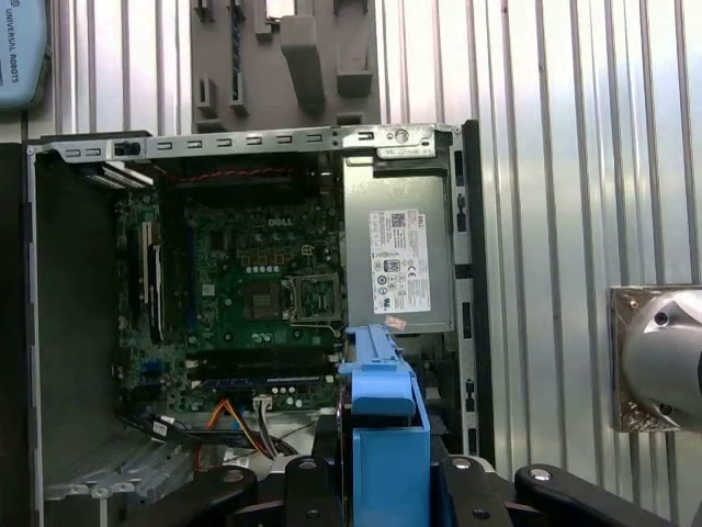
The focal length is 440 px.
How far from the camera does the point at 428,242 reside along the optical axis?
329 millimetres

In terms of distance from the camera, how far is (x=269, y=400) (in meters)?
0.445

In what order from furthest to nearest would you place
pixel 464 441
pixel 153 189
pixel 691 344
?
1. pixel 153 189
2. pixel 691 344
3. pixel 464 441

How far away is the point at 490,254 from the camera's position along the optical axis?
490 millimetres

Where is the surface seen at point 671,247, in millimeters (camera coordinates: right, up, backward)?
(367, 24, -489)

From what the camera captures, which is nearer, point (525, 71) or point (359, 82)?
point (359, 82)

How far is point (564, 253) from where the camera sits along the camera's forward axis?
490mm

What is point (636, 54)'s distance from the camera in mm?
496

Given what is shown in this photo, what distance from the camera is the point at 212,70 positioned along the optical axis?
490 mm

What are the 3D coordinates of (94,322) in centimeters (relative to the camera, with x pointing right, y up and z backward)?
(-24.7, -5.2, -42.1)

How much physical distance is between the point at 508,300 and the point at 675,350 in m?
0.160

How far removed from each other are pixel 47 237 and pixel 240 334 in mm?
201

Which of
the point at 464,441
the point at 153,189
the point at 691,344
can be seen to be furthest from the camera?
the point at 153,189

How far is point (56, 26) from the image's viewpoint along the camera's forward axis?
50.1cm

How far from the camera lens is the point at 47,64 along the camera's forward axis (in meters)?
0.489

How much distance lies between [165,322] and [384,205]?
229 millimetres

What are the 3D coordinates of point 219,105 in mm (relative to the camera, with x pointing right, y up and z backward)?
(-144, 182, -485)

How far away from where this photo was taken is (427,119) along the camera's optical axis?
49.5 centimetres

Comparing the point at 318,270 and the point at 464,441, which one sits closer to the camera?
the point at 464,441

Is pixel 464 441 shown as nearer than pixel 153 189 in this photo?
Yes

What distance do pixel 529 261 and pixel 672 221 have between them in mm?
172

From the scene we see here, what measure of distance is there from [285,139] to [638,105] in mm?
429

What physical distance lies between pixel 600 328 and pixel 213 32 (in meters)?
0.552
